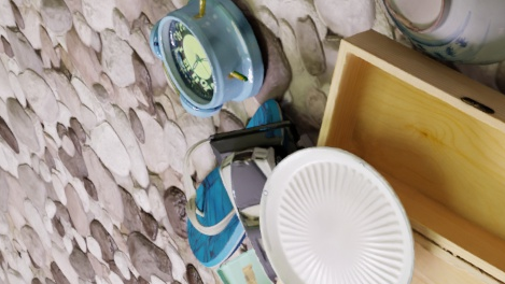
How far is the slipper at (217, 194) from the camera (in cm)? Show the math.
Edges: (277, 101), (194, 255)
Real size parallel to the image plane ≈ 19.3 cm
Apparent size = √((277 - 194)² + (255 - 101)²) = 175 px
Focal length ≈ 990 px
Depth = focal length × real size / apparent size = 990 × 19.3 / 175 = 109.2 cm
